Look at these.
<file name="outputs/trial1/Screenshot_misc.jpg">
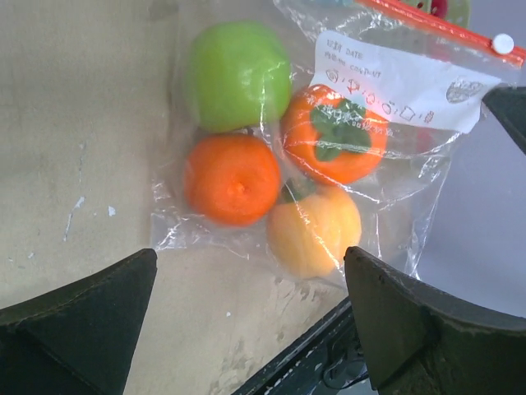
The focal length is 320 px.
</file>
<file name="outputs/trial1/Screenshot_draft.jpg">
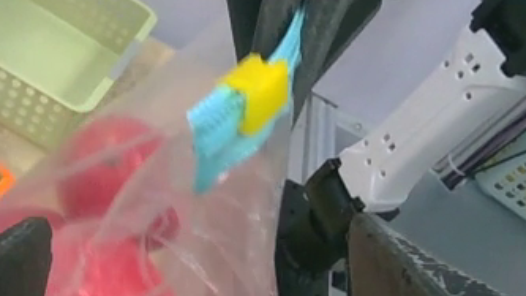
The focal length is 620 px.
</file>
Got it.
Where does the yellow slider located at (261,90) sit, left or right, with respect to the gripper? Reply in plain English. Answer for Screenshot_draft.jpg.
Aligning the TCP with the yellow slider located at (261,90) requires a shift to the right.
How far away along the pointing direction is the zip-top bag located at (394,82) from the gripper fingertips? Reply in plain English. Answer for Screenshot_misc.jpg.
The axial distance from the jaws to the zip-top bag located at (394,82) is 14.0 cm.
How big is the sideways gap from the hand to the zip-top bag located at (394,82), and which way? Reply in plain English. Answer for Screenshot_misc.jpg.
Laterally, the zip-top bag located at (394,82) lies away from the gripper tips by 10.4 cm right.
